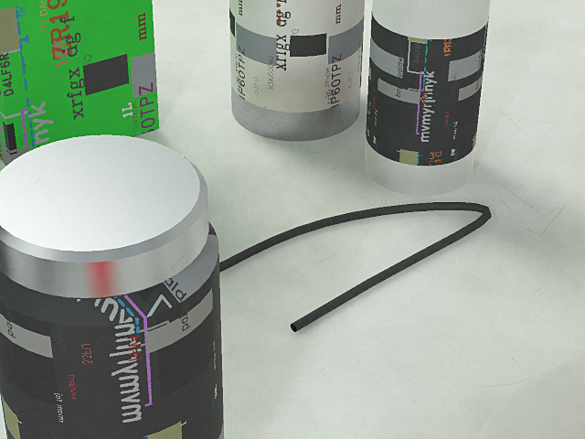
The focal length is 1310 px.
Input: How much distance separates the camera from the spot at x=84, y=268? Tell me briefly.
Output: Somewhere near 32.1cm.
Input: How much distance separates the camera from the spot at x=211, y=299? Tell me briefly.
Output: Somewhere near 35.2cm.
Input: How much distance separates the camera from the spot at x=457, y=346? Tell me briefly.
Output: Somewhere near 47.2cm.
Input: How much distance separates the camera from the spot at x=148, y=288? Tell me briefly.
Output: Somewhere near 33.4cm.
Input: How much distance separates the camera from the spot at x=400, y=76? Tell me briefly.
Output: Somewhere near 52.2cm.
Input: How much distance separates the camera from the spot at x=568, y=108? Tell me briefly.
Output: Somewhere near 61.3cm.
